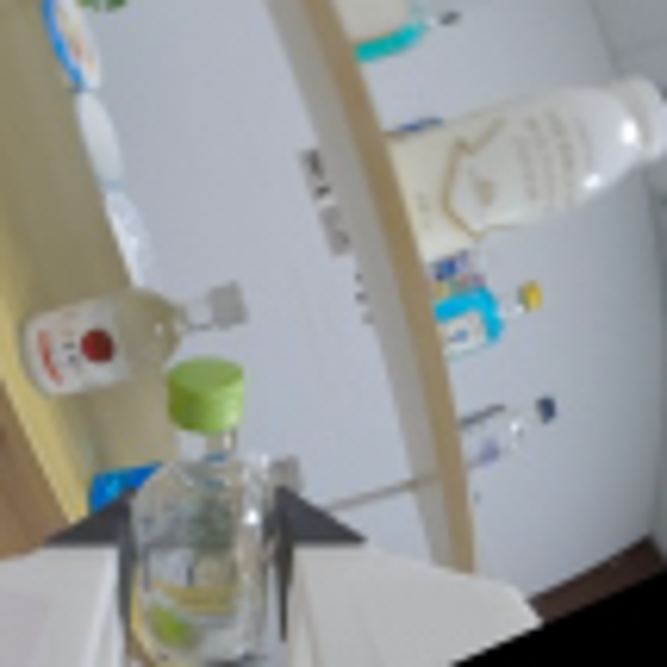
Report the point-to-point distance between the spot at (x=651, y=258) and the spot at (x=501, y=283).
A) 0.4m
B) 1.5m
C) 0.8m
C) 0.8m
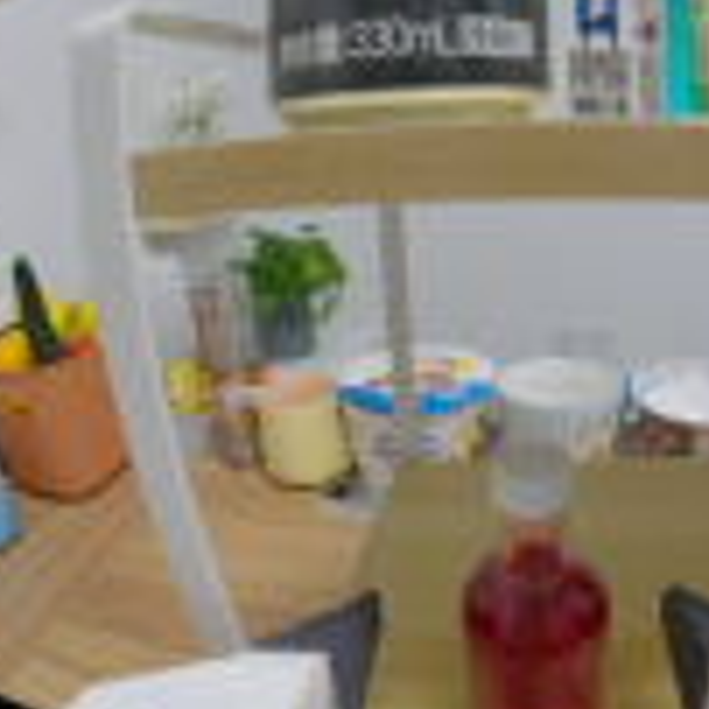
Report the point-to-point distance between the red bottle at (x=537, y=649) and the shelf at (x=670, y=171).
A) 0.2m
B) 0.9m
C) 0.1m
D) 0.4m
C) 0.1m
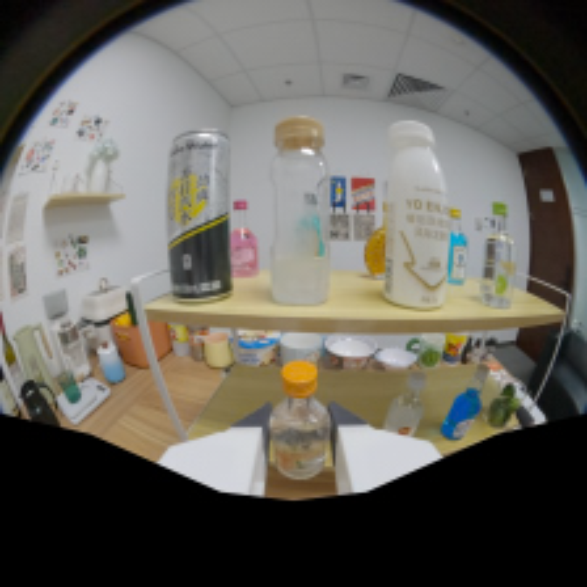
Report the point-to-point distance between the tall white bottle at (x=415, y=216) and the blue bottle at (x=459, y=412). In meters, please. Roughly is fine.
0.2m
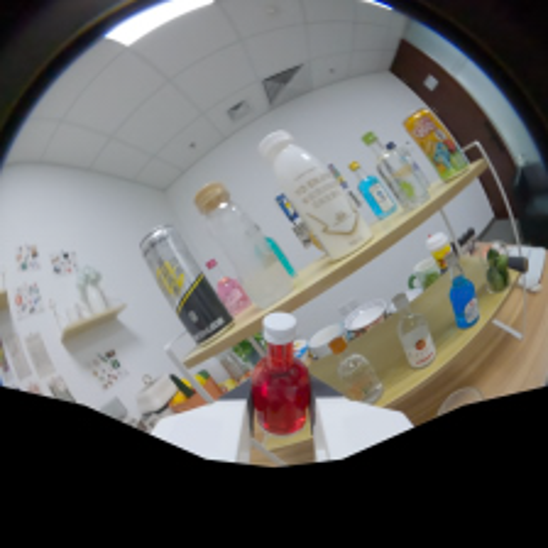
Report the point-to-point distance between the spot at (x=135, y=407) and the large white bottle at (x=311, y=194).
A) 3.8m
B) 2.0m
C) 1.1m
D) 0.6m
C) 1.1m
